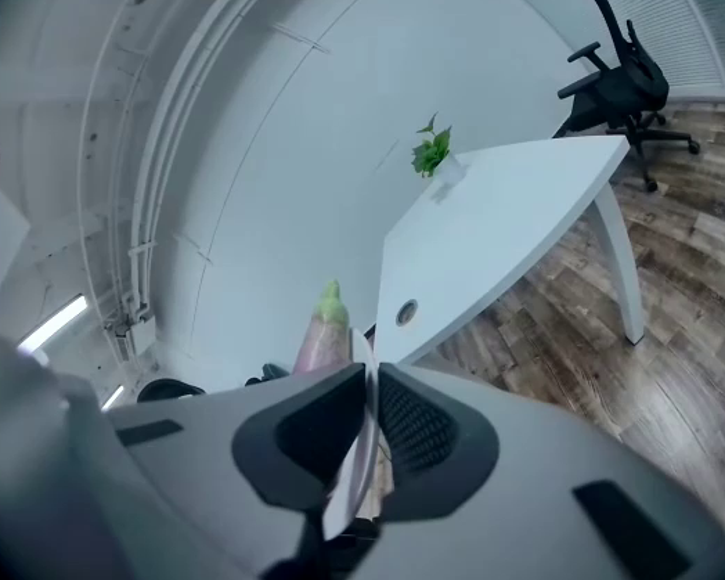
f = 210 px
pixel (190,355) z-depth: 138.0 in
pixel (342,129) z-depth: 54.5 in
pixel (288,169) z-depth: 63.3 in
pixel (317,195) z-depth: 67.1 in
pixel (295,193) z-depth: 67.4 in
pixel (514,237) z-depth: 10.9 in
